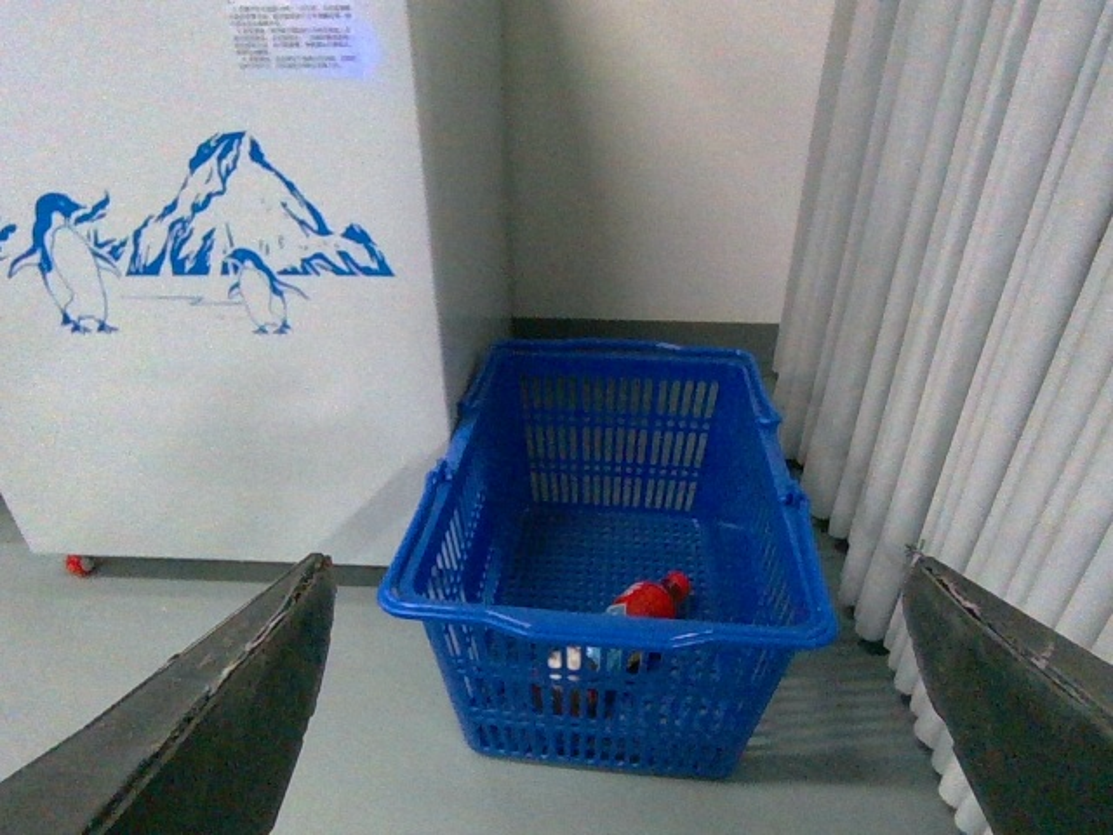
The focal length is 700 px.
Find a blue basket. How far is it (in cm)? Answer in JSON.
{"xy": [609, 465], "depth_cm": 93.8}
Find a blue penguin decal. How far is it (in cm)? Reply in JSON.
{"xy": [256, 286], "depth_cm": 62.5}
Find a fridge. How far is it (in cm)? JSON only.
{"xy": [253, 251], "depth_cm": 60.9}
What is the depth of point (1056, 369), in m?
0.487
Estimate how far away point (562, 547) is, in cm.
91.0
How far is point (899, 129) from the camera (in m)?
0.689
